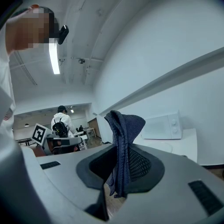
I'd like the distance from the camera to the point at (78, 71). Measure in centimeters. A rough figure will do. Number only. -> 249
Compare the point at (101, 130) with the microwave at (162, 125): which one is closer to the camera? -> microwave at (162, 125)
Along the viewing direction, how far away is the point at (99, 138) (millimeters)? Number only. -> 4733
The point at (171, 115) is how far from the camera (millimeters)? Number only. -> 448
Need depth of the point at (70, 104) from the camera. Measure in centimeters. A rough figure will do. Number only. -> 287
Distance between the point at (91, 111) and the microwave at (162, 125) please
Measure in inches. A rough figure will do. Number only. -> 146
